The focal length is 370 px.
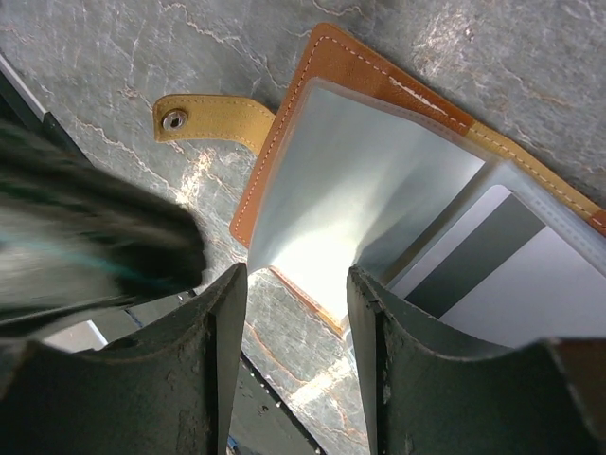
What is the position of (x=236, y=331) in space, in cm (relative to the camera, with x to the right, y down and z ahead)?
(-2.1, 3.3, 12.0)

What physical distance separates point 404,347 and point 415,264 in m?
0.06

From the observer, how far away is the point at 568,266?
0.10 meters

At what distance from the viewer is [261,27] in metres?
0.14

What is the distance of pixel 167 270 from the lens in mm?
74

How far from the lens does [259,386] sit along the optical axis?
21.0 cm

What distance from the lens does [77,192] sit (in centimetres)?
6.5

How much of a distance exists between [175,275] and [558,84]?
11.2 cm

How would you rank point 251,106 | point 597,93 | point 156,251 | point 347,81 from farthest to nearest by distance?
point 251,106 > point 347,81 > point 597,93 > point 156,251

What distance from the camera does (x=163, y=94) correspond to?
18.3 cm

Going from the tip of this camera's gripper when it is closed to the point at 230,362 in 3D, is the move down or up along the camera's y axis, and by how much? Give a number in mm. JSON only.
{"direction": "down", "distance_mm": 22}

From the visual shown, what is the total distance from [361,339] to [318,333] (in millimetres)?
63

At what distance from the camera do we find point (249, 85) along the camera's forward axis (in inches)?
6.12

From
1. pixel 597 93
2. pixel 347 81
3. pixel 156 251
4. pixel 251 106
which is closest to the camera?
pixel 156 251

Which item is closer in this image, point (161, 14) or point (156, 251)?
point (156, 251)

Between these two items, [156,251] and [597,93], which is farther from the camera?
[597,93]

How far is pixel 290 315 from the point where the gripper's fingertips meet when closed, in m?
0.04

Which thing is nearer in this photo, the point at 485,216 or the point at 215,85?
the point at 485,216

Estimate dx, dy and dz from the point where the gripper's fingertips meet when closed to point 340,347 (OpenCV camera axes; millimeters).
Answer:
(20, 37, 22)

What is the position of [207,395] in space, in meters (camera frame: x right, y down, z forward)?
(-0.021, 0.038, 0.084)

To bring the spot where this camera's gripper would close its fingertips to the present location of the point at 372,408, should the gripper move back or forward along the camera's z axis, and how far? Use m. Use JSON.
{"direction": "back", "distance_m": 0.050}

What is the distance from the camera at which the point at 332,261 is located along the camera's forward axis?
6.04 inches

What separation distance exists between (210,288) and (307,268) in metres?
0.06

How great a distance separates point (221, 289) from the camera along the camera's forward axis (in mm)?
113

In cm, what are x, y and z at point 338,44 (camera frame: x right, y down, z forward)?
(1.2, -6.1, 12.2)

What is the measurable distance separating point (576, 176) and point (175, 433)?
0.398ft

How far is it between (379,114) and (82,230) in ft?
0.32
